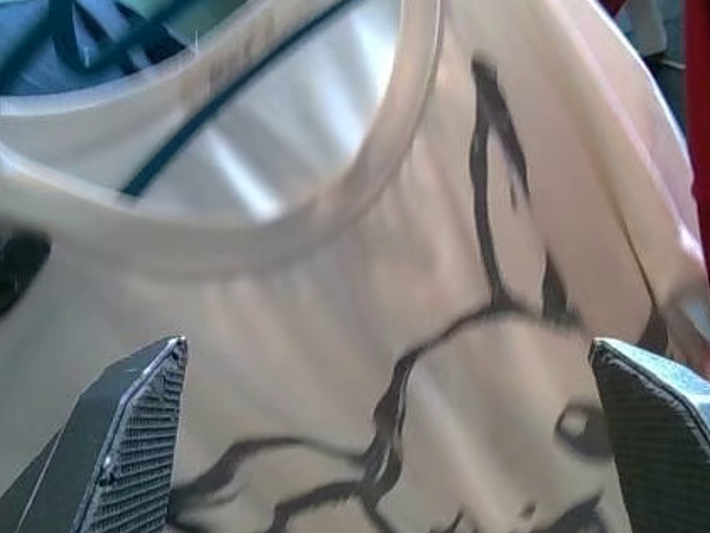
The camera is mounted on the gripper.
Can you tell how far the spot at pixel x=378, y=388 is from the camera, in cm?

about 32.1 centimetres

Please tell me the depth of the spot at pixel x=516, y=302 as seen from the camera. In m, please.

about 0.310 metres

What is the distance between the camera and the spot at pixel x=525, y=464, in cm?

about 33.3 centimetres

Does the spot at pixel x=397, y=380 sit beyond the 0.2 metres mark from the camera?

yes

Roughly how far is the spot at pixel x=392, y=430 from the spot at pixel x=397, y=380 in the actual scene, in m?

about 0.024 metres

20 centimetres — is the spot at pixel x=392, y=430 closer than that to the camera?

no

